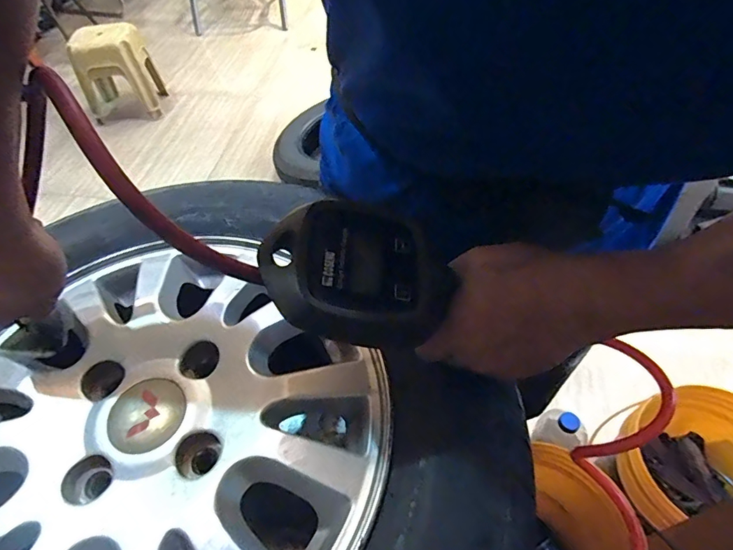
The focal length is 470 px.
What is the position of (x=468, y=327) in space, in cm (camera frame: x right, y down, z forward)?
(6.7, 3.4, 30.8)

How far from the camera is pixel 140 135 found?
7.452ft

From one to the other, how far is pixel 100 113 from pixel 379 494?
103.31 inches

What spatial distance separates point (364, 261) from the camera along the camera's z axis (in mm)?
298

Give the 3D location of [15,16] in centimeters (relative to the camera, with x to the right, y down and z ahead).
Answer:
(-20.6, -15.2, 26.9)

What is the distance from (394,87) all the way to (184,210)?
0.970ft

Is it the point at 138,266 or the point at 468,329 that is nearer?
the point at 468,329

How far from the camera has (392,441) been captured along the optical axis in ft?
1.14

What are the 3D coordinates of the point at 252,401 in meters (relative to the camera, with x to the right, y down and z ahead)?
(-0.091, 0.101, 0.371)

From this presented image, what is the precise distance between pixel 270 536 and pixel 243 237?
30.6 centimetres

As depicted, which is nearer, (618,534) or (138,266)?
(138,266)

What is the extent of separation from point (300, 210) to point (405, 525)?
218mm

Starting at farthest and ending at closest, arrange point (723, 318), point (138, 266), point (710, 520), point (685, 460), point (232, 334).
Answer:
1. point (685, 460)
2. point (710, 520)
3. point (138, 266)
4. point (232, 334)
5. point (723, 318)

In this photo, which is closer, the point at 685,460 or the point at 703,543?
the point at 703,543

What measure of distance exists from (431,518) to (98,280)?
1.297 ft

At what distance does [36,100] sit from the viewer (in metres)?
0.32

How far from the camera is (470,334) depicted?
30.9 cm

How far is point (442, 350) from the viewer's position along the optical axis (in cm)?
32.2

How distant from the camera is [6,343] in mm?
439

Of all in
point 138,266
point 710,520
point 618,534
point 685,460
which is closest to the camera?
point 138,266

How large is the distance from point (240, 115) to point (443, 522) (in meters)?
2.28

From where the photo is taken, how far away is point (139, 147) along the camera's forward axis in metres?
2.21

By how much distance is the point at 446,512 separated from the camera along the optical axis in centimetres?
30.8
